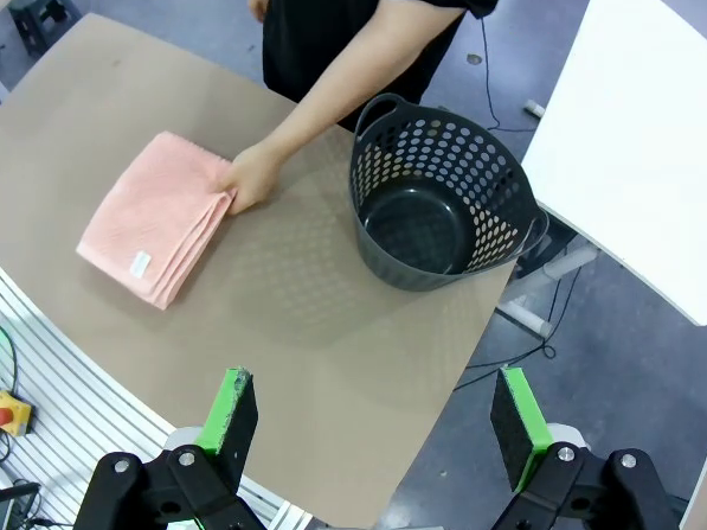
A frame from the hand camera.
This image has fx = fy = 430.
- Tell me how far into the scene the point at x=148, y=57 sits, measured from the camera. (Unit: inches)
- 31.2 inches
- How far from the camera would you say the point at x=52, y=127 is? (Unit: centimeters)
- 73.2 centimeters
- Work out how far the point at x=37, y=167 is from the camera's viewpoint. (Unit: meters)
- 0.706 meters
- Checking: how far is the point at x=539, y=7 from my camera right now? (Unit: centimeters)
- 217.9 centimeters
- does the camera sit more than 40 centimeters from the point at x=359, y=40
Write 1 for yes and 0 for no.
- 1
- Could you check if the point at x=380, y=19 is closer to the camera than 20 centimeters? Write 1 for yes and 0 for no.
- 0
